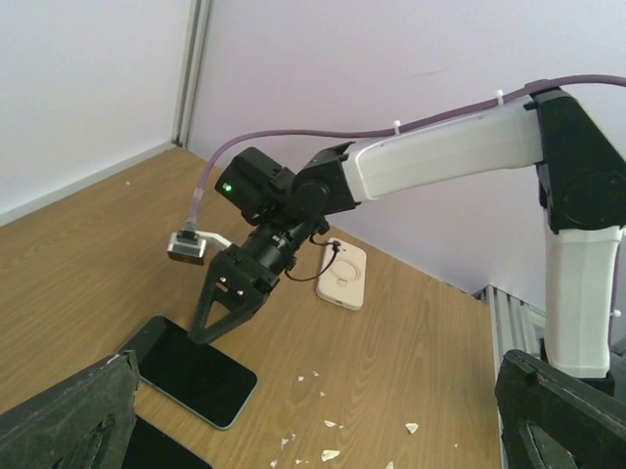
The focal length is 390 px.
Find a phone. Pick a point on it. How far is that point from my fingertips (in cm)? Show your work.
Where the fingertips would meet: at (314, 376), depth: about 9.5 cm
Phone: at (194, 373), depth: about 42.0 cm
Ahead = object depth - fingertip depth = 42.0 - 9.5 = 32.5 cm
Right of the fingertips: about -13.0 cm
Down from the fingertips: about 11.5 cm
Total distance = sqrt(ahead^2 + right^2 + down^2) = sqrt(32.5^2 + (-13.0)^2 + 11.5^2) = 36.8 cm
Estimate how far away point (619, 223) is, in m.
0.320
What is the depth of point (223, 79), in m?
0.753
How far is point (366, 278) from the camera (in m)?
0.666
